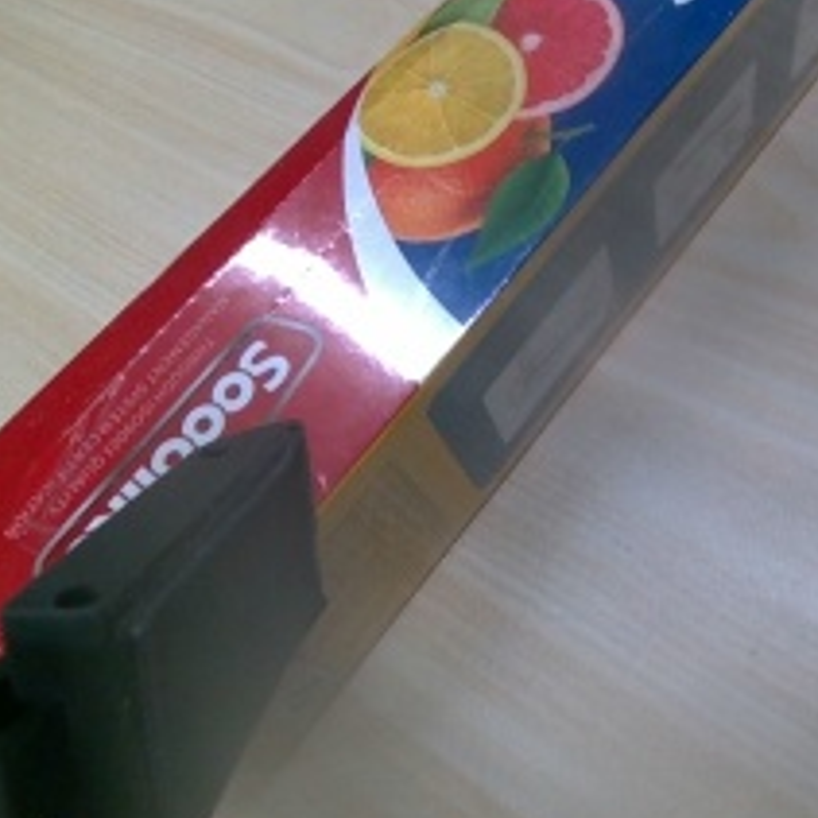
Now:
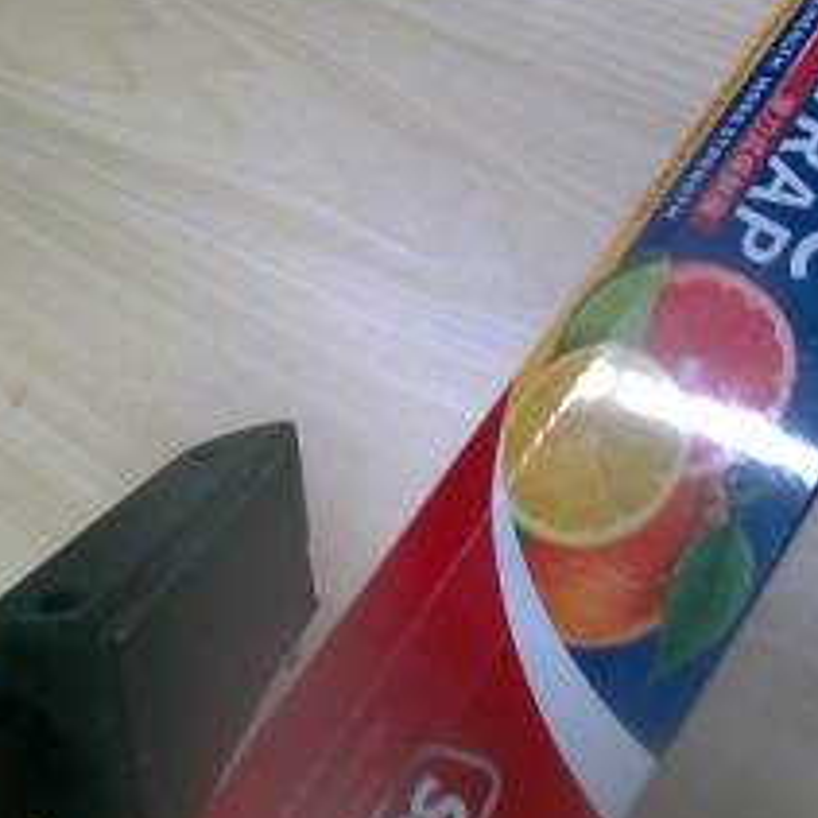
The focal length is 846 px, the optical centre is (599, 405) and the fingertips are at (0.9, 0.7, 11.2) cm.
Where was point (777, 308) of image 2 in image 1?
[611, 1]
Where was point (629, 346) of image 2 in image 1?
[480, 25]
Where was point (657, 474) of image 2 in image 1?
[492, 116]
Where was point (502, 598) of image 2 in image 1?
[343, 202]
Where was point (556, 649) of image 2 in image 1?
[385, 242]
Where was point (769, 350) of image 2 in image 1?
[600, 31]
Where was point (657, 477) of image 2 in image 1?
[492, 118]
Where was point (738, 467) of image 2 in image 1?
[563, 112]
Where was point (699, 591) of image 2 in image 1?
[519, 201]
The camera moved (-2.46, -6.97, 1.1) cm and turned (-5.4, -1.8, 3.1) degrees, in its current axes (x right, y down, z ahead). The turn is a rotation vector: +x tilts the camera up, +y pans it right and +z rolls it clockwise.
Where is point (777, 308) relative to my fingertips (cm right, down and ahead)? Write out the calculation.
Match in image 1: (611, 1)
Lens distortion: small
Without the rotation = (611, 1) rotated by (5.4, 1.8, -3.1) degrees = (614, -103)
Parallax in y = -103 - 308 = -411 px
Pixels from centre = -103 - 405 = -508 px
Depth = (focal length * move down - pixels from centre * move ahead) / parallax = (846 * (-6.97) - (-508) * 1.1) / (-411) = (-5896.62 - (-558.8)) / (-411) = -5337.82 / (-411) = 13.0 cm
Right of the camera = (x - centre x) * depth / focal length = (777 - 599) * 13.0 / 846 = 2.7 cm
Down from the camera = (y - centre y) * depth / focal length = (308 - 405) * 13.0 / 846 = -1.5 cm
From the fingertips = (right, down, depth) - fingertips = (2.7, -1.5, 13.0) - (0.9, 0.7, 11.2) = (1.8, -2.2, 1.8) cm
Between the fingers? no
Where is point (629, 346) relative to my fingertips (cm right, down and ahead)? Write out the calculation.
Match in image 1: (480, 25)
Lens distortion: small
Without the rotation = (480, 25) rotated by (5.4, 1.8, -3.1) degrees = (478, -67)
Parallax in y = -67 - 346 = -413 px
Pixels from centre = -67 - 405 = -472 px
Depth = (focal length * move down - pixels from centre * move ahead) / parallax = (846 * (-6.97) - (-472) * 1.1) / (-413) = (-5896.62 - (-519.2)) / (-413) = -5377.42 / (-413) = 13.0 cm
Right of the camera = (x - centre x) * depth / focal length = (629 - 599) * 13.0 / 846 = 0.5 cm
Down from the camera = (y - centre y) * depth / focal length = (346 - 405) * 13.0 / 846 = -0.9 cm
From the fingertips = (right, down, depth) - fingertips = (0.5, -0.9, 13.0) - (0.9, 0.7, 11.2) = (-0.4, -1.6, 1.8) cm
Between the fingers? no
